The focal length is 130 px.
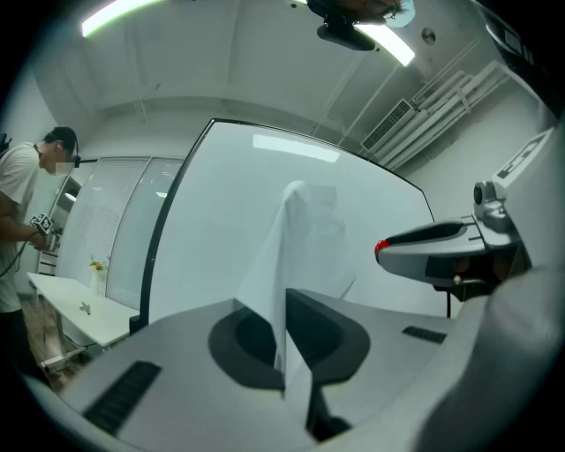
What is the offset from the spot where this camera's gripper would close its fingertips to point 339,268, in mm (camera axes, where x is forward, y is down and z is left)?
(149, 39, -109)

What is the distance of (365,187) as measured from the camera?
40.5 cm

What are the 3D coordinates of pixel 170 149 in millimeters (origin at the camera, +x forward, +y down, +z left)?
(1186, -906, 1353)

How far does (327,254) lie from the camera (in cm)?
26.4

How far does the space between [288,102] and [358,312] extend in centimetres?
220.2

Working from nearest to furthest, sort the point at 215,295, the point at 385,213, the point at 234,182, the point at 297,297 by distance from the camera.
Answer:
the point at 297,297, the point at 215,295, the point at 234,182, the point at 385,213

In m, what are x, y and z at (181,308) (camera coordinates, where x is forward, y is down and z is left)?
(0.165, 0.138, 0.168)

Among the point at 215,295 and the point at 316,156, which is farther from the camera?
the point at 316,156

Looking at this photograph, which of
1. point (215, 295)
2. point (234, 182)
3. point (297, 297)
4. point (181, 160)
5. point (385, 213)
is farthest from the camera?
point (181, 160)

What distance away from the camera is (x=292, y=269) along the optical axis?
0.758 ft

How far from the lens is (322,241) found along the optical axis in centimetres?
27.2

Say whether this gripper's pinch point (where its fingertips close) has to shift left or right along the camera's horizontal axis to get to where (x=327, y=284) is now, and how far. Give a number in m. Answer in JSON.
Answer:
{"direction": "right", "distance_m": 0.076}

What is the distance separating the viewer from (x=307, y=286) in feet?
0.737

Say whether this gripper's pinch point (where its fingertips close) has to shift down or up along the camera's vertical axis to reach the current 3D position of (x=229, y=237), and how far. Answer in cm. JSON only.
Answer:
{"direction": "up", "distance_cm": 3.0}

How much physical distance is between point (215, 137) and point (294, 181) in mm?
263

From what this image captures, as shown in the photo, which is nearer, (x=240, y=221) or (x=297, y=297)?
(x=297, y=297)

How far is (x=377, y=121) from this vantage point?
1.362 m

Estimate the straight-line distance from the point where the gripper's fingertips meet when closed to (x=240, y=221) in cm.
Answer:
17.7

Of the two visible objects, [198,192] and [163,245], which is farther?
[198,192]

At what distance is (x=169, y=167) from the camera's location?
3.790 ft

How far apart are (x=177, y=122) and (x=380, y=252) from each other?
8.349ft

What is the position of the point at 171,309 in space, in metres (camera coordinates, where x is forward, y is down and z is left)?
(0.159, 0.140, 0.185)

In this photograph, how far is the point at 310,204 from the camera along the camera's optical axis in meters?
0.301

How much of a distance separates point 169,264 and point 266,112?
2.194 metres

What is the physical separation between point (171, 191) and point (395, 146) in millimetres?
2434

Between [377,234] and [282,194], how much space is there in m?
0.293

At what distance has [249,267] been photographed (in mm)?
224
